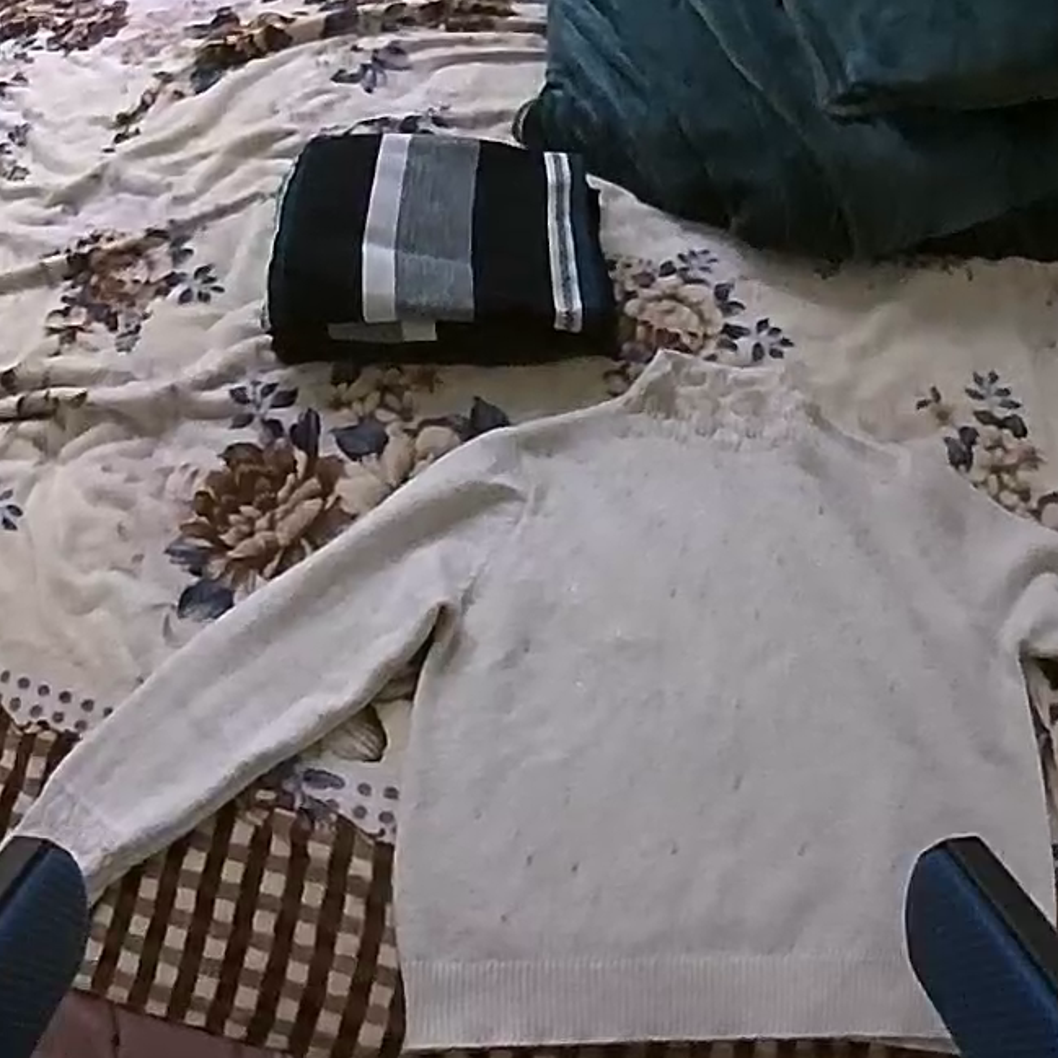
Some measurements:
If we moved the white long-sleeved sweater seen at x=693, y=680 instead of the camera, which way sideways would it need to go to be horizontally centred in the photo?
(A) left (B) right
A
What vertical direction in the picture is the folded dark striped garment seen at x=440, y=250 from the white long-sleeved sweater seen at x=693, y=680, up or down?
(A) down (B) up
B
Relative position in the image: is the folded dark striped garment seen at x=440, y=250 right or left of the white long-sleeved sweater seen at x=693, y=680?
(A) right (B) left
B
